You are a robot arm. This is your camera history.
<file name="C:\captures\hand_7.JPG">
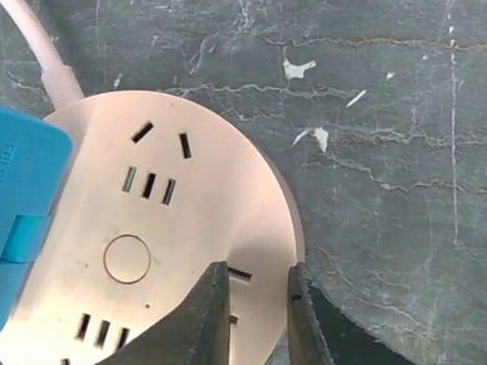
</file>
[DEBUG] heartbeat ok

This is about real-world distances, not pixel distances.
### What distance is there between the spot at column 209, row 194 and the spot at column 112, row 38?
8 cm.

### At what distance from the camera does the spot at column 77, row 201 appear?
16 cm.

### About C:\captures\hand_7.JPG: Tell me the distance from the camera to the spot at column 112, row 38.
20 cm.

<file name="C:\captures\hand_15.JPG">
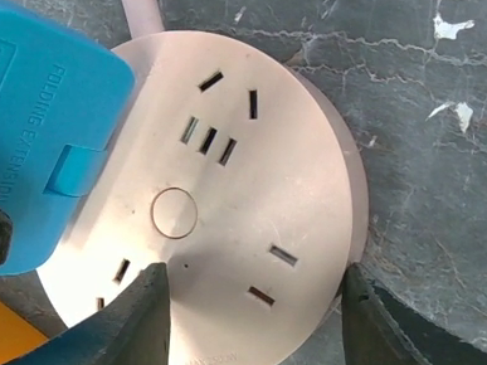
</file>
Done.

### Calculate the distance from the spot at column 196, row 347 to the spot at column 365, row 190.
7 cm.

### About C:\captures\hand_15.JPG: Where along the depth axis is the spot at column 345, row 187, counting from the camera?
14 cm.

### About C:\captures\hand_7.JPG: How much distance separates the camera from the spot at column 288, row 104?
19 cm.

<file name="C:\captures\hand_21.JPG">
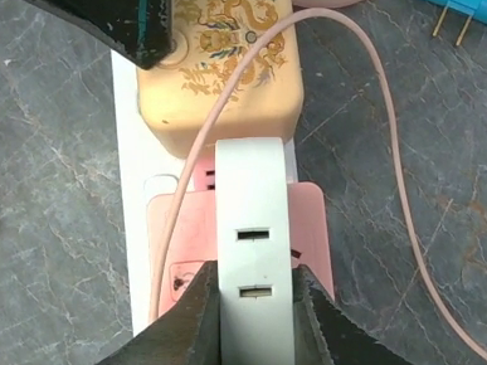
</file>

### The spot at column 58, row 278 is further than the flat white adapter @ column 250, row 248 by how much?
13 cm.

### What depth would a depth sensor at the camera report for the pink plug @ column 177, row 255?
18 cm.

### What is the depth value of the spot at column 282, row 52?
19 cm.

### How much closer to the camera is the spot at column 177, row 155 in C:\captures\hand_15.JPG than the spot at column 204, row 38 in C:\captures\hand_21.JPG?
4 cm.

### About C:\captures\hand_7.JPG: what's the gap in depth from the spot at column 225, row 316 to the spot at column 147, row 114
4 cm.

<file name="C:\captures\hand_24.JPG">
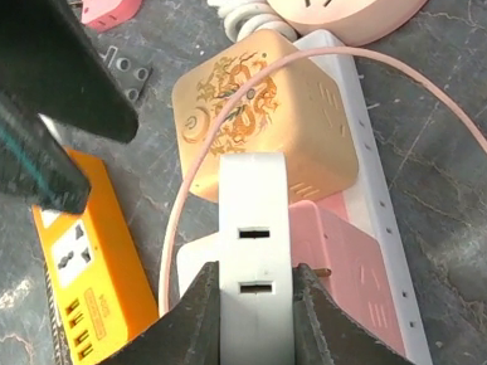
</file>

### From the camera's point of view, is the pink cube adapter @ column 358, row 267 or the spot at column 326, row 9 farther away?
The spot at column 326, row 9.

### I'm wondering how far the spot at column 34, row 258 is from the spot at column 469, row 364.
33 cm.

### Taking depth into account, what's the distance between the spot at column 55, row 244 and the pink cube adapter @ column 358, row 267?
23 cm.

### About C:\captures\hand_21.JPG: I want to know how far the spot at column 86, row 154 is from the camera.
28 cm.

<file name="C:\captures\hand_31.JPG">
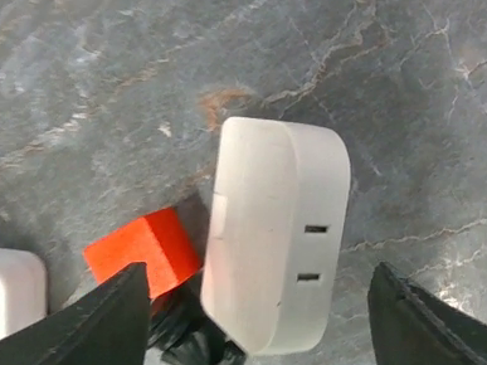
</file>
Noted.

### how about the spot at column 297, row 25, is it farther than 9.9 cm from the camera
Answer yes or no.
Yes.

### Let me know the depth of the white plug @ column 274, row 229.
14 cm.

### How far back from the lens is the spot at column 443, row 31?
17 cm.

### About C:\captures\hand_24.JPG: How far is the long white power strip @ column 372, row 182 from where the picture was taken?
24 cm.

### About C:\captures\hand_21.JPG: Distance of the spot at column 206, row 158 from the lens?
19 cm.

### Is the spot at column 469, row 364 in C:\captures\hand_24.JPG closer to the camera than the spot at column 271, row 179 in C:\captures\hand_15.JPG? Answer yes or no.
No.

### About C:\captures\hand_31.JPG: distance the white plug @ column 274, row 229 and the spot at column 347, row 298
6 cm.

